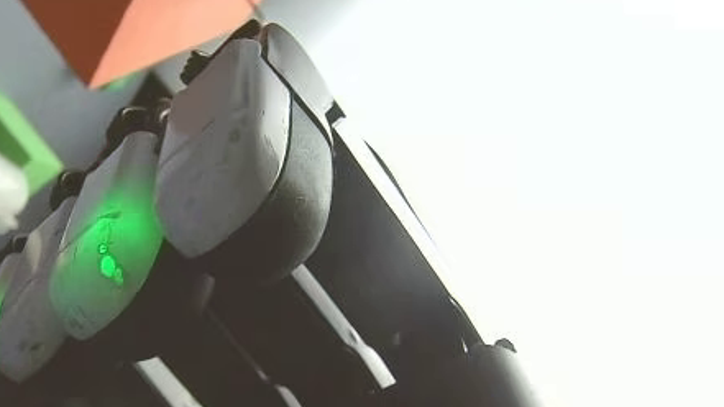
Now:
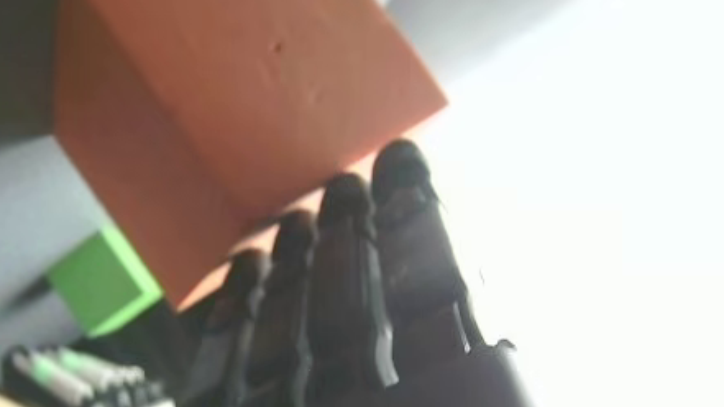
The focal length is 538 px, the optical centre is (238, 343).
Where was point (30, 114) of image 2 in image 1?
out of view
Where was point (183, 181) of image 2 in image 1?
out of view
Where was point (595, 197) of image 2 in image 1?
[468, 102]
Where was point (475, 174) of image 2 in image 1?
[359, 85]
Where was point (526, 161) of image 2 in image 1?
[406, 68]
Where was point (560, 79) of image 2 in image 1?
out of view
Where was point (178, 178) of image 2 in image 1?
out of view
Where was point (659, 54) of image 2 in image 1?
out of view
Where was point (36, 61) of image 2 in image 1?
out of view
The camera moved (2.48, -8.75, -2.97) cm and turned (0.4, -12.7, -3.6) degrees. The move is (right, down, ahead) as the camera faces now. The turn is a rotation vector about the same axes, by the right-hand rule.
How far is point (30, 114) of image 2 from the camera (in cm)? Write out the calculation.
Match in image 1: out of view, so can't triangulate
Depth by eye ≈ 22.6 cm
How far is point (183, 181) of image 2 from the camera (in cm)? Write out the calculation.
Match in image 1: out of view, so can't triangulate
Depth by eye ≈ 18.1 cm
